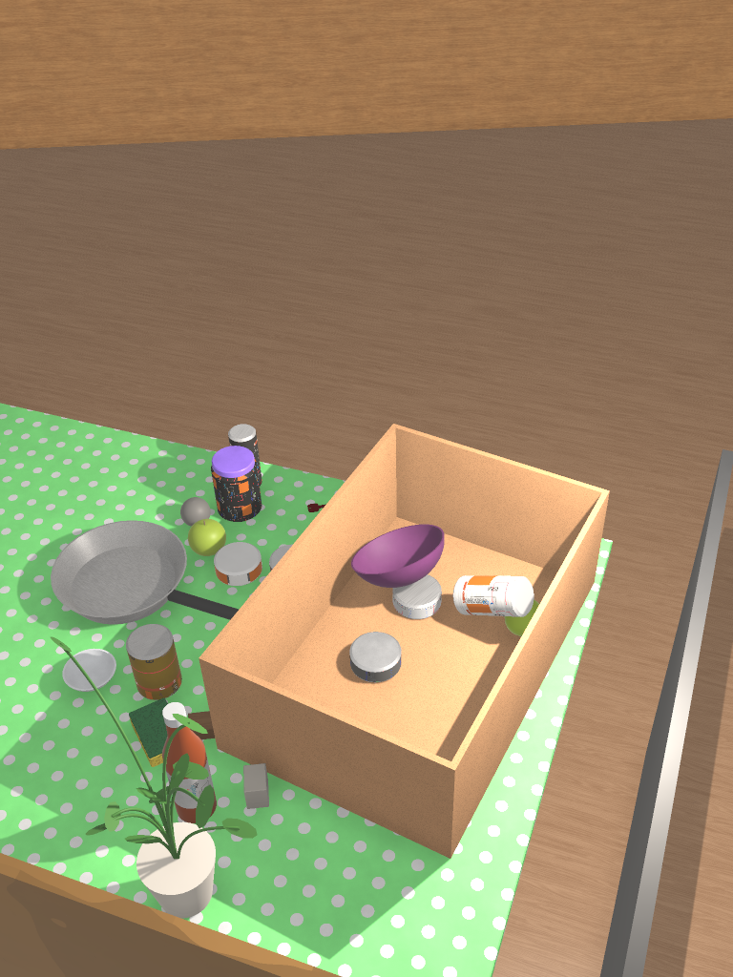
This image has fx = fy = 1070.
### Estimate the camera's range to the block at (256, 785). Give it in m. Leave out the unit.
1.56

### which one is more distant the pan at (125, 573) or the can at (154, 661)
pan

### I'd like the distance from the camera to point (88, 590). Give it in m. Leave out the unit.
1.92

